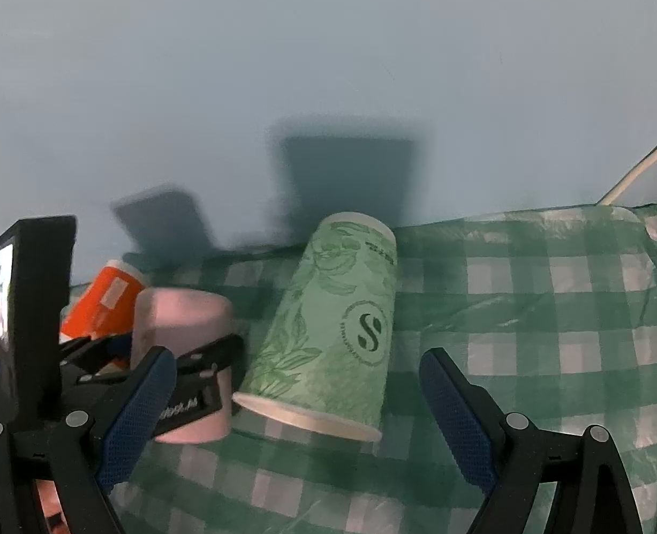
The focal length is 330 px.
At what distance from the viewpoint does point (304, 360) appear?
0.152 m

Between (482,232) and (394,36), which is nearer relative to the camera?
(394,36)

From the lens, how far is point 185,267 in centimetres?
32.1

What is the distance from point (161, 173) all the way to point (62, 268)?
0.128 metres

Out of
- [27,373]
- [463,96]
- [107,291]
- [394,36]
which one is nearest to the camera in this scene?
[27,373]

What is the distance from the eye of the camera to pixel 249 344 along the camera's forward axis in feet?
0.842

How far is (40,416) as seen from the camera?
8.2 centimetres

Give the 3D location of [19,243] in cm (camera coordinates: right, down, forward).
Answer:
(-11.2, -0.8, 8.1)

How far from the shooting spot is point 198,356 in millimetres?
167

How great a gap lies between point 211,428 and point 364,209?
187 millimetres

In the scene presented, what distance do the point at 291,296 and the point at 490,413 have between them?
130 mm

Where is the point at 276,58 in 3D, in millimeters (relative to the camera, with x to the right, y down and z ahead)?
(-24, -107, 143)

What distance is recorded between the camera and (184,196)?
0.237m

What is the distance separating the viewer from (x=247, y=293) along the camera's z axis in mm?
283

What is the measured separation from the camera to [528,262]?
0.220 m

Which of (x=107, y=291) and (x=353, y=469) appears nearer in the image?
(x=353, y=469)

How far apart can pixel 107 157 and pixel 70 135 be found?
3.5 centimetres
